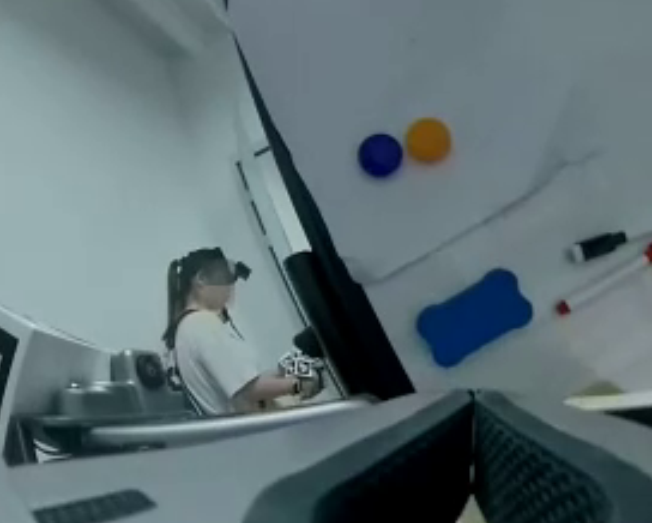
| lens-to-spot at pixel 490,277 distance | 0.21 m |
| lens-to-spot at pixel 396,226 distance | 0.24 m |
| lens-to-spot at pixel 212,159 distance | 2.78 m |
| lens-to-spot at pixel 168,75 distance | 2.81 m |
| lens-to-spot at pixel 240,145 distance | 2.71 m |
